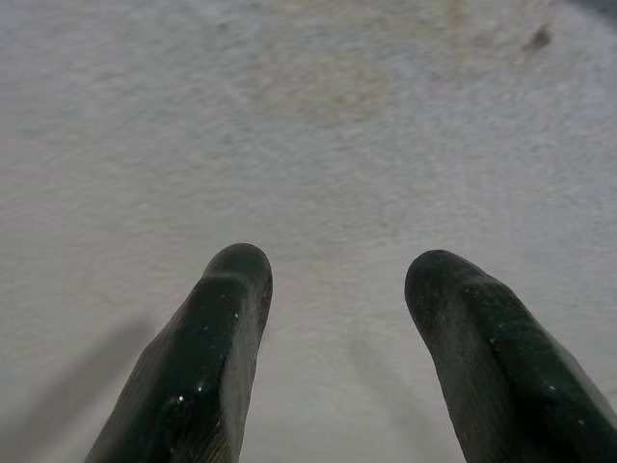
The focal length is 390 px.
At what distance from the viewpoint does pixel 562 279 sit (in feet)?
0.517

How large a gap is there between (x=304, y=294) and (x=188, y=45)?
3.82 inches

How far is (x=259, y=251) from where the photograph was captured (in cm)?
10.6

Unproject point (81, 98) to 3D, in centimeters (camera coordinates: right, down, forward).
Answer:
(-5.8, -3.3, 9.9)

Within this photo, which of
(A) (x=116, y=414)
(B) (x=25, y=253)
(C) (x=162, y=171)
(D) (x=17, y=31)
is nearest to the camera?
(A) (x=116, y=414)

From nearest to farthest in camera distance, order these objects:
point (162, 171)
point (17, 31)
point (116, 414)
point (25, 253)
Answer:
point (116, 414) → point (17, 31) → point (162, 171) → point (25, 253)

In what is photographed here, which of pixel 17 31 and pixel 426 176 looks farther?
pixel 426 176

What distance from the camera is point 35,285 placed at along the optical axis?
0.479 ft

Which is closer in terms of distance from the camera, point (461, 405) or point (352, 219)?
point (461, 405)

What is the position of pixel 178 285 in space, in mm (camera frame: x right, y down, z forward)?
(-50, 21, 149)

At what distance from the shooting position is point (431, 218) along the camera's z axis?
132 mm

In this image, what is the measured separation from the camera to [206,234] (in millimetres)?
131

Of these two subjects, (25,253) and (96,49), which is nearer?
(96,49)

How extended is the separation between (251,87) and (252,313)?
5.7 centimetres

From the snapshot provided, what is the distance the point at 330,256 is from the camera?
5.54 inches

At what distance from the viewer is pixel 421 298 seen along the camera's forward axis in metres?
0.099

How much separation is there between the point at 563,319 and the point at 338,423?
0.466ft

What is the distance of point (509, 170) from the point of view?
0.121 metres

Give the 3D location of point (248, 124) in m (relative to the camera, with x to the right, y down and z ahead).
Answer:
(-0.017, -0.028, 0.106)

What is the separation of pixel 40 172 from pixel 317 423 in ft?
0.674

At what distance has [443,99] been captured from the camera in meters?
0.104

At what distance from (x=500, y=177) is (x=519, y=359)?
7.6cm

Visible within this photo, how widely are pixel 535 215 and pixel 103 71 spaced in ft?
0.449
